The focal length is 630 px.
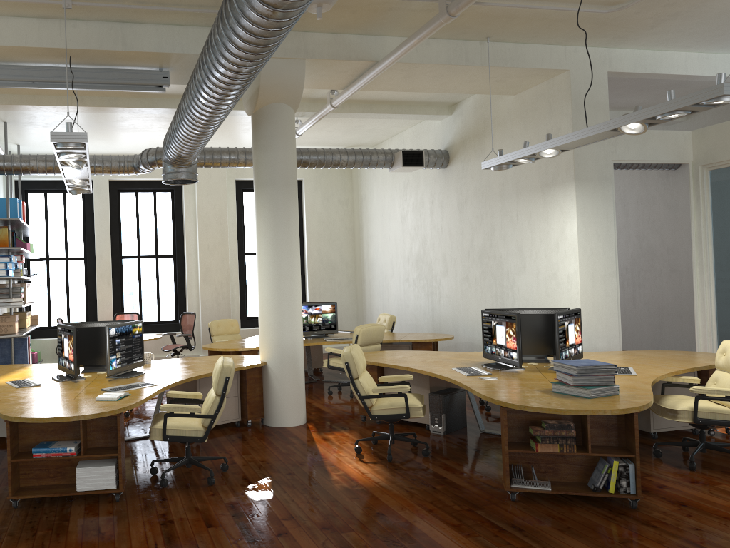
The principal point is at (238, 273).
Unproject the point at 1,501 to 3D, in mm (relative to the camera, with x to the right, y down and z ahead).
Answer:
(-1881, 1803, 5020)

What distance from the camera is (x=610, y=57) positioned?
26.0ft

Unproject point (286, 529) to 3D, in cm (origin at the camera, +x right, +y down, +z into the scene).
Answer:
(32, 171, 425)

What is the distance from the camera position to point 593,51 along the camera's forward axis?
7.87m

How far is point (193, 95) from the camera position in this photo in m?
6.09

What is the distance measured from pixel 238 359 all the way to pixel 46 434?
9.86ft

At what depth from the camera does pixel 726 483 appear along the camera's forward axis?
4.83 m

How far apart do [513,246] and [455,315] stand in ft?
6.19

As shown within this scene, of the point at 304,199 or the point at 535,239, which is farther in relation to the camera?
the point at 304,199

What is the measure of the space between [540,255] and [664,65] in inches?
112

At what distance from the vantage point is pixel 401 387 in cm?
566

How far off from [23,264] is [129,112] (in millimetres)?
5095

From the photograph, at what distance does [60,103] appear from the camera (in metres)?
9.08

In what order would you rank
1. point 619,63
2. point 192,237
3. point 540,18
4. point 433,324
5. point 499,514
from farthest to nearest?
point 192,237 > point 433,324 > point 619,63 > point 540,18 > point 499,514

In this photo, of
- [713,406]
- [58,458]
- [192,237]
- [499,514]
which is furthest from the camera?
[192,237]

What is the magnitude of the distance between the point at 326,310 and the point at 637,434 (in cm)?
601

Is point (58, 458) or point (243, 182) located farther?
point (243, 182)

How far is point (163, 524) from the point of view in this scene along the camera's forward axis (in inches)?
173

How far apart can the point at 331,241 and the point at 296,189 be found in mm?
7136

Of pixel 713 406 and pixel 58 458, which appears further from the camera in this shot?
pixel 713 406

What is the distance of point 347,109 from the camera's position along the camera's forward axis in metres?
10.0

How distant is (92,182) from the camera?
44.2ft

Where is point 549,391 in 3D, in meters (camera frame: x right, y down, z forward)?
(2.41, 0.91, 4.89)
